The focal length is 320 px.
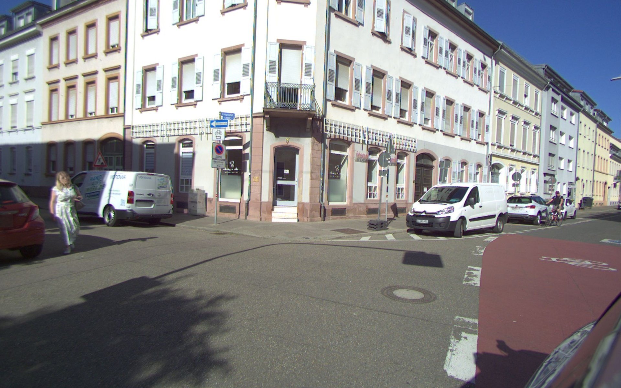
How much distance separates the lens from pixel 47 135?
21790 mm

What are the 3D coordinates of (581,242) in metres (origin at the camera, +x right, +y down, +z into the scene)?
(8.87, 1.60, 10.35)

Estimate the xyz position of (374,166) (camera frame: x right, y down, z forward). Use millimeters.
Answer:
(3563, -1184, 16705)

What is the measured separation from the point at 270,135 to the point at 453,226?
7.53 metres

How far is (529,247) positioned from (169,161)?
15.0 metres

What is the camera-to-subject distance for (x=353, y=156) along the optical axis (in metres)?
14.9

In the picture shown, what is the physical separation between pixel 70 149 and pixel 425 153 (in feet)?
73.6

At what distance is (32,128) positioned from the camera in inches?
888

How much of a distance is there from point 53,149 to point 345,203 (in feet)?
66.8

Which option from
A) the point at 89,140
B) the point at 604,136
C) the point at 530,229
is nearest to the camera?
the point at 530,229

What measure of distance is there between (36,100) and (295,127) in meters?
21.0

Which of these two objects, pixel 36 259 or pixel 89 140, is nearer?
pixel 36 259

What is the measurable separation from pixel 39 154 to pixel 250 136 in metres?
18.4

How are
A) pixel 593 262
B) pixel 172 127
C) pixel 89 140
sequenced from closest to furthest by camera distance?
pixel 593 262, pixel 172 127, pixel 89 140

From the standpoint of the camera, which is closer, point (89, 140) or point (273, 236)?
point (273, 236)

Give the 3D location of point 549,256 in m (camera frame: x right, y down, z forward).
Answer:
(5.60, 1.48, 7.40)

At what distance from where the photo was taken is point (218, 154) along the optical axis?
39.6ft

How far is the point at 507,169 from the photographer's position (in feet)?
86.0

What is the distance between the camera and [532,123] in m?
29.2

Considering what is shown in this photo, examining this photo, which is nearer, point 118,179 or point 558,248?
point 558,248

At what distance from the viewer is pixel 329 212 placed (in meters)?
14.1

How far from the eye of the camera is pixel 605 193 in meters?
50.9

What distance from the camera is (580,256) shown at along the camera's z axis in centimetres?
754
